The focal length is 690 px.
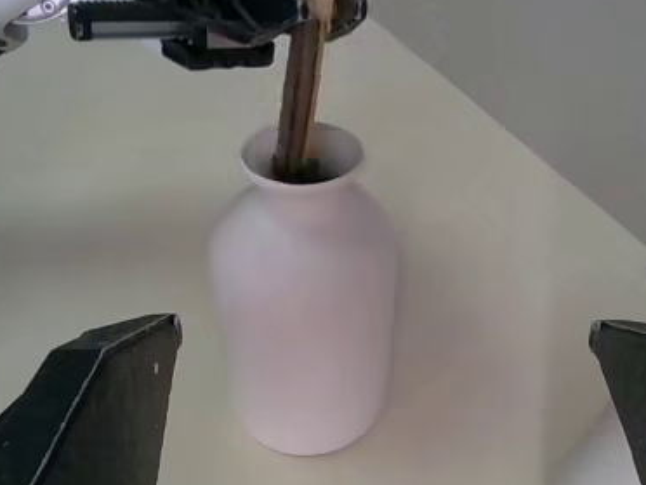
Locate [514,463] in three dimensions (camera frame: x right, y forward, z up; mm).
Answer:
(87, 306, -100)

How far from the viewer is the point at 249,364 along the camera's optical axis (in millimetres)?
283

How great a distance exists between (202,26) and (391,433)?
19.8 centimetres

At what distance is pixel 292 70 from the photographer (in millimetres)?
224

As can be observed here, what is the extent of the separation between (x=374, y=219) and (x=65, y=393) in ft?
0.633

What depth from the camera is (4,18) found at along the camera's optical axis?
0.298m

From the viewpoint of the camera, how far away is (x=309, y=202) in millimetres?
234

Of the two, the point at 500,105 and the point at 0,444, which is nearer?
the point at 0,444

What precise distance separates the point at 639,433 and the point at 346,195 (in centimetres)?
16.0

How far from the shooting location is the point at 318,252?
243 millimetres

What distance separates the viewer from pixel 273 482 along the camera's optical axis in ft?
0.974

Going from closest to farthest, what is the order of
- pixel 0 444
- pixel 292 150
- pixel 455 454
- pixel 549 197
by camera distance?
pixel 0 444
pixel 292 150
pixel 455 454
pixel 549 197

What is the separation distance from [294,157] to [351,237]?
0.036m

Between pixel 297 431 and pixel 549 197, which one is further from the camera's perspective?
pixel 549 197

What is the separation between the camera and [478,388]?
0.340 metres

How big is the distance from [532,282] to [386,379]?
0.462ft

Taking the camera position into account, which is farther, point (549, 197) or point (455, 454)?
point (549, 197)

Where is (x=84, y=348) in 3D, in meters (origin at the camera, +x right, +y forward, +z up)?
(-0.027, 0.078, -0.012)

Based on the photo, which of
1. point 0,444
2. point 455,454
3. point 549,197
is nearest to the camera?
point 0,444

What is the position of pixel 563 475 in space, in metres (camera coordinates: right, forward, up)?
(0.096, 0.267, -0.093)

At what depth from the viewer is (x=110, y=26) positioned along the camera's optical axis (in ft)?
0.726

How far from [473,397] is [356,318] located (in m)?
0.107

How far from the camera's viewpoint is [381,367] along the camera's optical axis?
11.61 inches
